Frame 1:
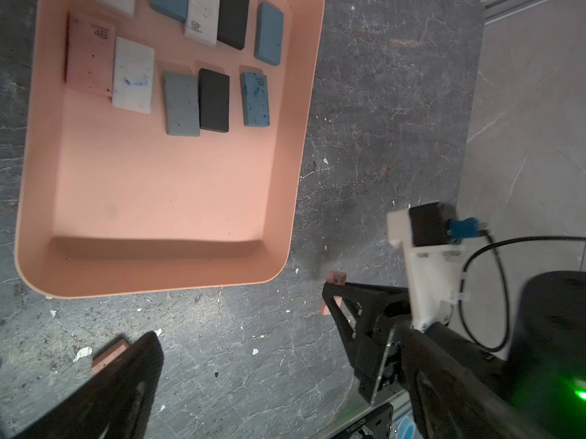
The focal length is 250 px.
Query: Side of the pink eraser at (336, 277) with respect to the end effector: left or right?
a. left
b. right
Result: b. right
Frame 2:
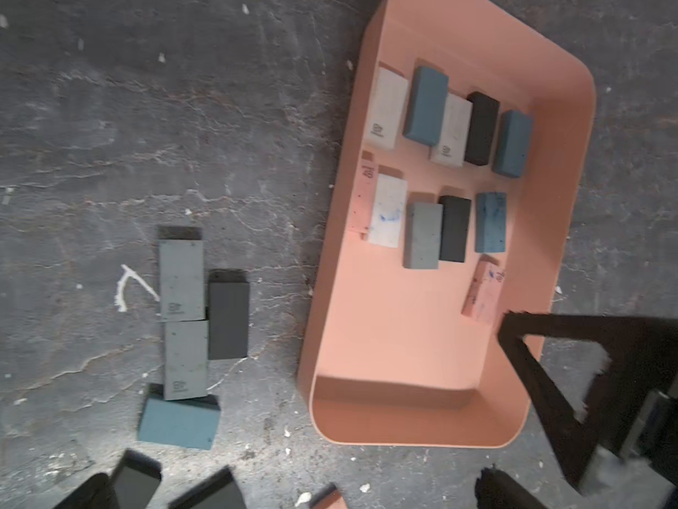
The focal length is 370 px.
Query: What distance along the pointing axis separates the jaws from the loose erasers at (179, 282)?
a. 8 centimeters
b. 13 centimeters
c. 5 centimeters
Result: b. 13 centimeters
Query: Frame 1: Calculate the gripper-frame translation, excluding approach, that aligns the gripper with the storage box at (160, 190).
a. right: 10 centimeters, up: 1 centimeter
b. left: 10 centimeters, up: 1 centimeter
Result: b. left: 10 centimeters, up: 1 centimeter
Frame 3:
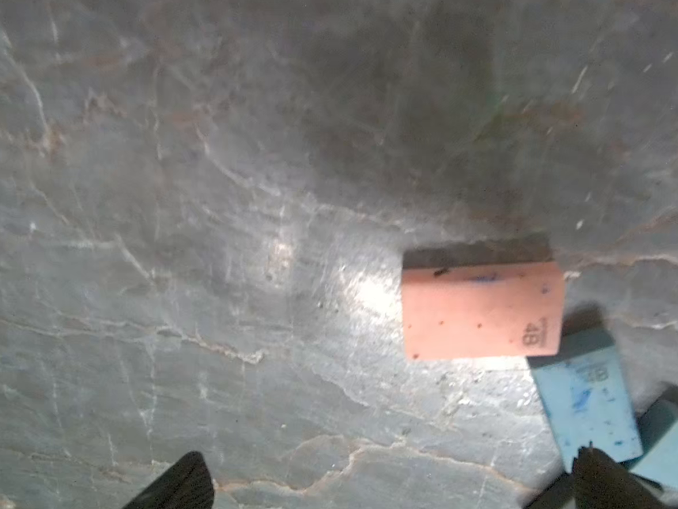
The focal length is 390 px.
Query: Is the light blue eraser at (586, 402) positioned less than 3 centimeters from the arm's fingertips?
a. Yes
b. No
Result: b. No
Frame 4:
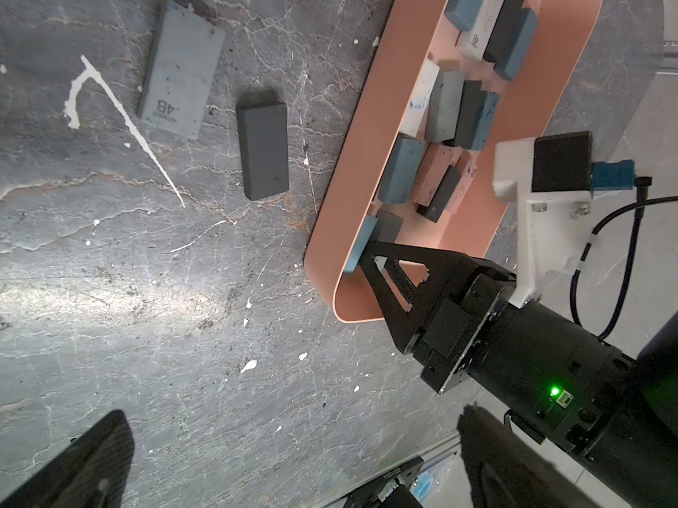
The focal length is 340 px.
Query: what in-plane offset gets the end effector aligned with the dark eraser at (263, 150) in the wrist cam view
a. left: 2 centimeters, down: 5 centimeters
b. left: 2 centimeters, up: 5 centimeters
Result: b. left: 2 centimeters, up: 5 centimeters
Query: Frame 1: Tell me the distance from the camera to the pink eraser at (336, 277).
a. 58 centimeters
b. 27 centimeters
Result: b. 27 centimeters
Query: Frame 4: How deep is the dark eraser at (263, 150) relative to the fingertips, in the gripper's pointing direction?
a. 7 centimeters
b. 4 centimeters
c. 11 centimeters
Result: c. 11 centimeters
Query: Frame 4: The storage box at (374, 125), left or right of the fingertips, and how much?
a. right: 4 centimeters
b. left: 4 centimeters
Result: a. right: 4 centimeters
